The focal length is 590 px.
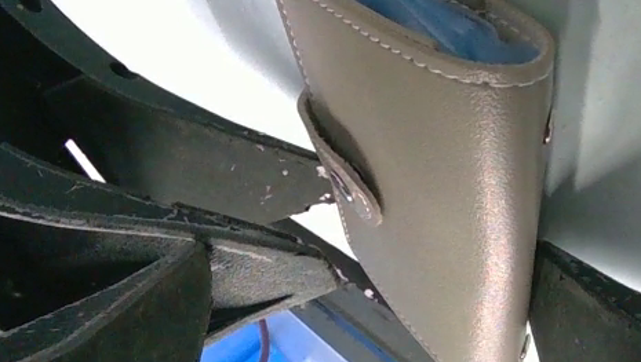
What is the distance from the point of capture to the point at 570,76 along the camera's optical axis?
0.104 meters

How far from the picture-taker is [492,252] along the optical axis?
11.4cm

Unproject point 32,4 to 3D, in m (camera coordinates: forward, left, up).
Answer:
(0.196, 0.091, 0.056)

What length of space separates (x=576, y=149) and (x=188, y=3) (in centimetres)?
17.4

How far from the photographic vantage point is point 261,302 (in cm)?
16.0

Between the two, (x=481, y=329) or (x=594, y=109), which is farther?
(x=481, y=329)

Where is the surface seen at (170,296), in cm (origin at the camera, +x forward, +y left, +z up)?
(12.0, 3.0, -2.3)

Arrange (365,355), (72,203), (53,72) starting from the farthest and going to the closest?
(365,355), (53,72), (72,203)

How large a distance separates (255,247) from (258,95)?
0.103 meters

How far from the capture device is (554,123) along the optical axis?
114 millimetres

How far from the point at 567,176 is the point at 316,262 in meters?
0.065

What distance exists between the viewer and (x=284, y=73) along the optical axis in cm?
20.5

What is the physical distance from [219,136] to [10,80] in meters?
0.064

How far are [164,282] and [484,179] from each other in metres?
0.064

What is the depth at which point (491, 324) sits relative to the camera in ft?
0.434

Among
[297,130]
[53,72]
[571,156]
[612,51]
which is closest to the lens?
[612,51]

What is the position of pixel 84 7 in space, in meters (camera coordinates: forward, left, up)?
(0.394, 0.151, 0.112)

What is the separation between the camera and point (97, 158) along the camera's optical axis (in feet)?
0.657

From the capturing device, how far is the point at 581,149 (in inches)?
4.44

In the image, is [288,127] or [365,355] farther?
[365,355]

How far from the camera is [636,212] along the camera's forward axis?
11.1cm

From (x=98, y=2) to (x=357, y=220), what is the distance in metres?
0.258
